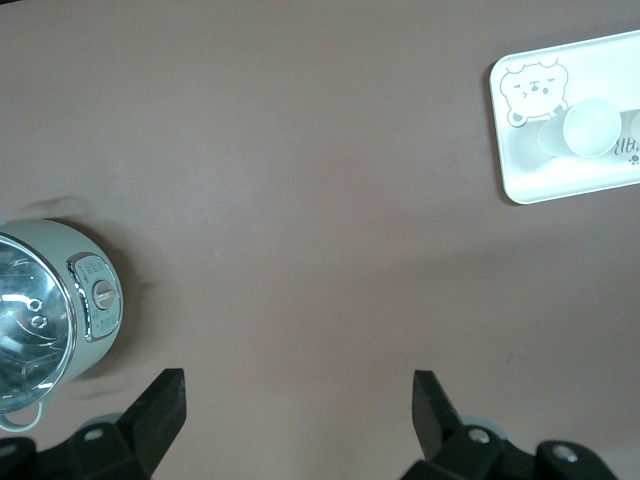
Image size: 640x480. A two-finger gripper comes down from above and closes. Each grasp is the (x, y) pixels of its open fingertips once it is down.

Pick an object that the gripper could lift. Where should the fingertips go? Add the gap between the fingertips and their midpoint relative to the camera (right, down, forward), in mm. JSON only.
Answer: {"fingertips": [[571, 99], [583, 163]], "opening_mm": 90, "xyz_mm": [352, -156, 532]}

